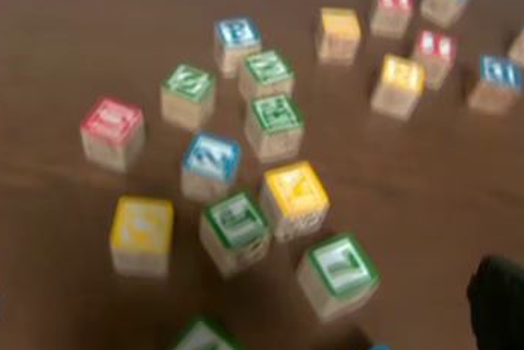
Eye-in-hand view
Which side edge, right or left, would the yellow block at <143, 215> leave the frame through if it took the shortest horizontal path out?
Left.
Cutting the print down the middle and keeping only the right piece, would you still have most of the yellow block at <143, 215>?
No.
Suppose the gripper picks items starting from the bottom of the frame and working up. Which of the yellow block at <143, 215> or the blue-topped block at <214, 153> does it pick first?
The yellow block.
